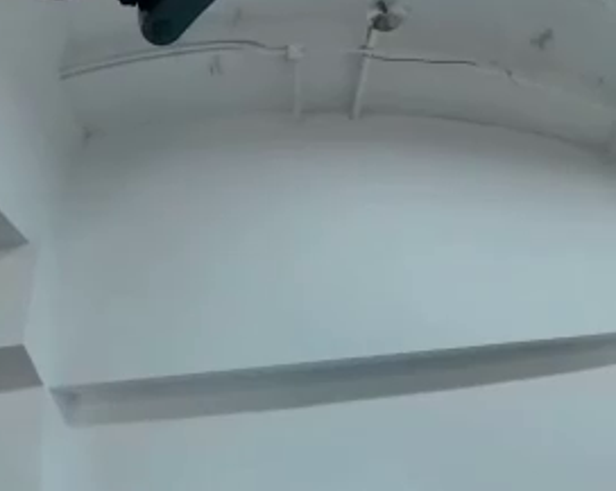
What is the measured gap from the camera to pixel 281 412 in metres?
1.306

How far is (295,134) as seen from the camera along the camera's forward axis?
82.79 inches

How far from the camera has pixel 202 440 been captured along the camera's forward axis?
1200 mm

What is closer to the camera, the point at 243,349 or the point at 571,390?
the point at 243,349

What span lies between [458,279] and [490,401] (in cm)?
62.0

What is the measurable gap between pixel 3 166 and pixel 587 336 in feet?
9.561

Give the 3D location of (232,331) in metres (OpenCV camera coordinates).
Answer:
(-0.311, 0.339, 1.343)

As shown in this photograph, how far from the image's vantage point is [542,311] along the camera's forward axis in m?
1.595

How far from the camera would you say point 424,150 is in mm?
2171

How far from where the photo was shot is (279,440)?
1233 millimetres

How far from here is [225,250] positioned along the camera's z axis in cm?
157.4

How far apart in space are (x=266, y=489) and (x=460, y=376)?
1.058m

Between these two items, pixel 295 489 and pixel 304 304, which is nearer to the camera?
pixel 295 489

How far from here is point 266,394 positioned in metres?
1.346

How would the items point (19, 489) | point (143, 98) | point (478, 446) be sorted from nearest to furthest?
point (19, 489) → point (478, 446) → point (143, 98)

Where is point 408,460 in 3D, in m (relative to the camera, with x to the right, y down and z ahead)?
(0.453, 0.888, 1.229)

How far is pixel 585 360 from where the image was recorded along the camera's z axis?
1.632 metres

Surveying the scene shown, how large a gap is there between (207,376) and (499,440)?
139.2 cm

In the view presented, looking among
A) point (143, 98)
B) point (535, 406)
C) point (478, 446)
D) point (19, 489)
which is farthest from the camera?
point (143, 98)

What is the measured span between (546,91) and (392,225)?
1.700 m

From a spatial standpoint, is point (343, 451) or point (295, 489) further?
point (343, 451)

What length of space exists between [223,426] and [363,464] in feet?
2.053

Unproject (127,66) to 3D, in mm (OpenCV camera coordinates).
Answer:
(-935, -1027, 1770)
